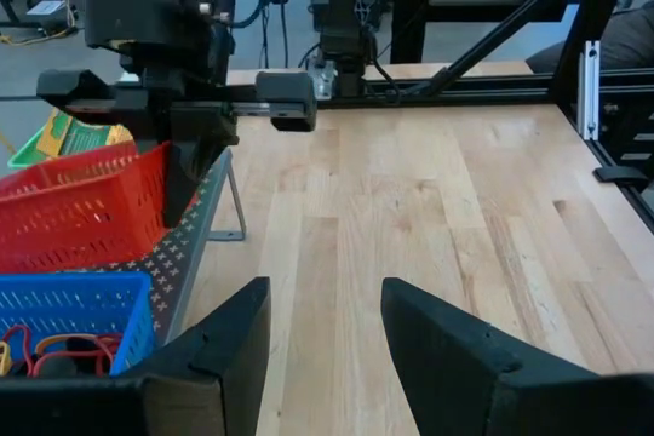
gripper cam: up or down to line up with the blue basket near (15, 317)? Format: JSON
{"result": "down"}
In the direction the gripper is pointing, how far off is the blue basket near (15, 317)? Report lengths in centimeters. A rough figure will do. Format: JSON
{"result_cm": 12}
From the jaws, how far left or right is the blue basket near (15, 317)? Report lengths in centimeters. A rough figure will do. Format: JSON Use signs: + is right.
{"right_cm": -19}
